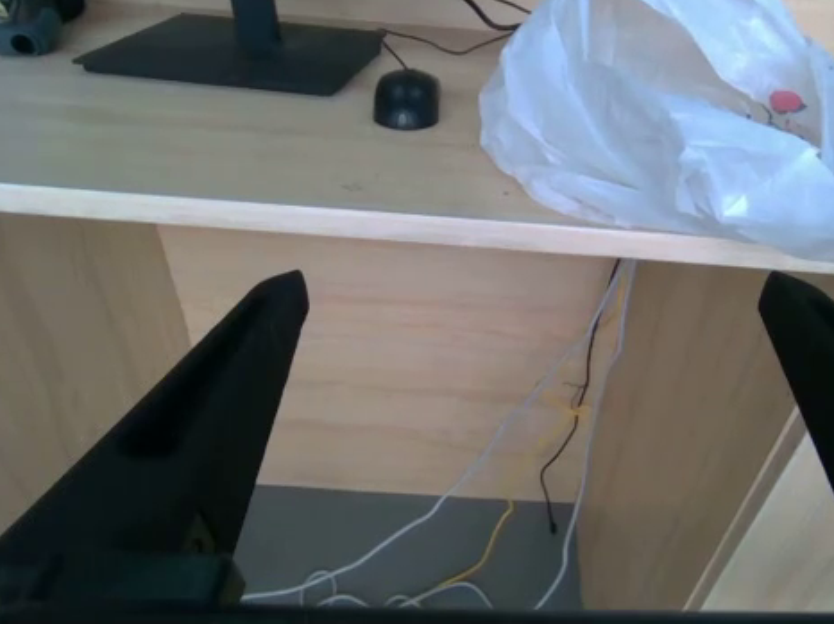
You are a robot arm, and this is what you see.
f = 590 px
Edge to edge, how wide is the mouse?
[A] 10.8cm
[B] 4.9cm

B

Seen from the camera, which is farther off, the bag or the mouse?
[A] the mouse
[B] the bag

A

